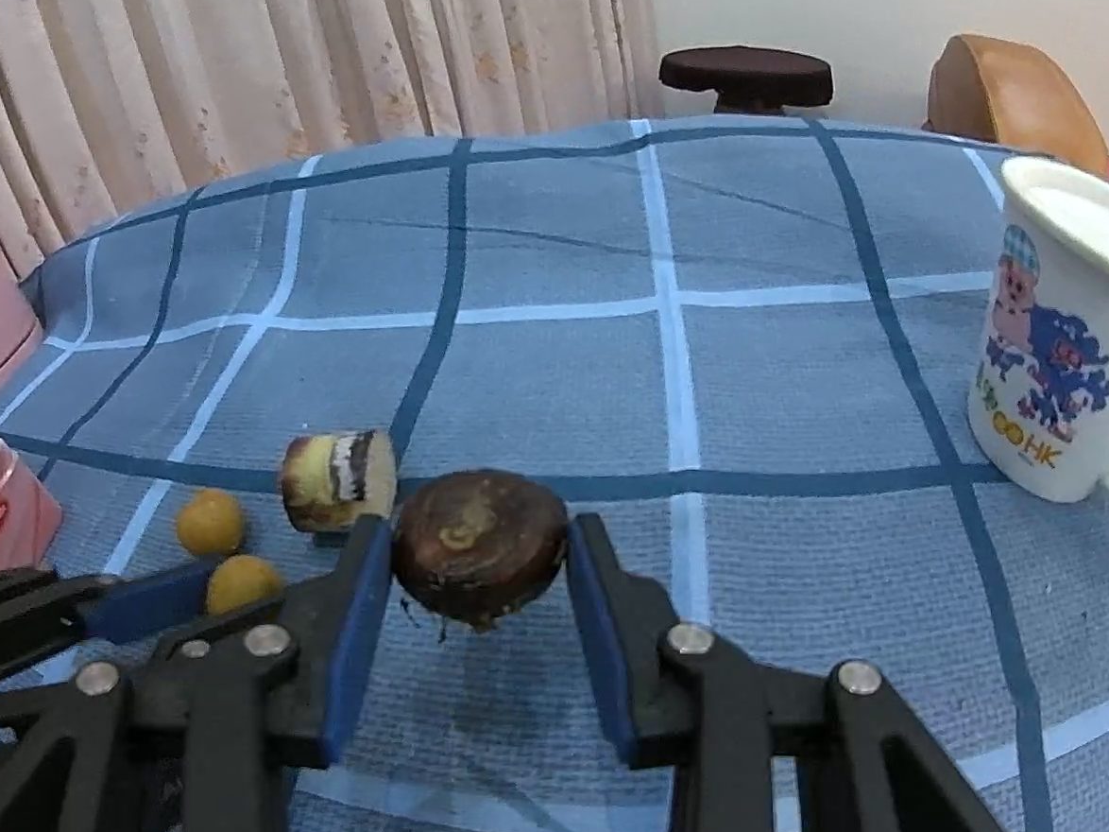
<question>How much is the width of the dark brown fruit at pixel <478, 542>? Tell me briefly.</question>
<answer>The dark brown fruit at pixel <478, 542>: about 0.035 m.</answer>
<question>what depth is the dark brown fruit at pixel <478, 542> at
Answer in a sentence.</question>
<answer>I'd say 0.114 m.</answer>
